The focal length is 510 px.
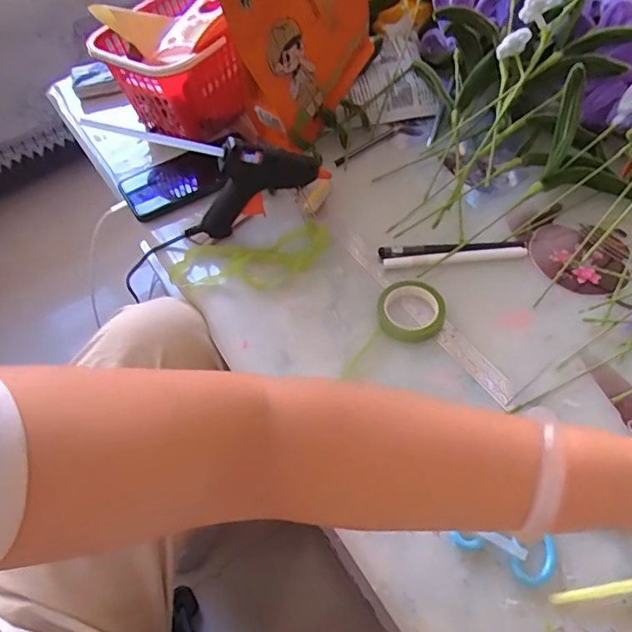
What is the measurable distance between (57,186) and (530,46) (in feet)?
4.098

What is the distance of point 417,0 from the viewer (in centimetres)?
69.5

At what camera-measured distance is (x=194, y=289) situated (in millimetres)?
504

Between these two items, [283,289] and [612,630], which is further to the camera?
[283,289]

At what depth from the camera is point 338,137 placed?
2.038 feet

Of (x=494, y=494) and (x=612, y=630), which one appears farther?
(x=612, y=630)

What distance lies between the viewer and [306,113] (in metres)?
0.606

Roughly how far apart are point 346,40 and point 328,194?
190mm

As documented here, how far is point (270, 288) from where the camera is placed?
19.94 inches

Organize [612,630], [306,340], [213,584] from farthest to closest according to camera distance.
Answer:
[213,584] > [306,340] > [612,630]

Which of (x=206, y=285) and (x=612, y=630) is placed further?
(x=206, y=285)

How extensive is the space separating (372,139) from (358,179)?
0.068 m

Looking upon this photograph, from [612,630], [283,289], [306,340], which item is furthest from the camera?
[283,289]

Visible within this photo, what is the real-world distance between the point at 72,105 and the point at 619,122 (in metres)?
0.746

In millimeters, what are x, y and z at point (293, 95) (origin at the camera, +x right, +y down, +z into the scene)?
(-25, -247, 574)

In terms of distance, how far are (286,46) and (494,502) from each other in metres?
0.485

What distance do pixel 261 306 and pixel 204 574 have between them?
1.685 feet

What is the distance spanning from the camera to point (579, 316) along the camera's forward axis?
1.484ft

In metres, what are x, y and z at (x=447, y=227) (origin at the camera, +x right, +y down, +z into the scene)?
(0.132, -0.089, 0.513)

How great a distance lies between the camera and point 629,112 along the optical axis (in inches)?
20.91

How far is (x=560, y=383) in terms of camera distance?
1.383 ft

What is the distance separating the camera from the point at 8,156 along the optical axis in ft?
4.248

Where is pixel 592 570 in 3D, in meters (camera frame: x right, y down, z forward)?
(0.184, 0.170, 0.341)
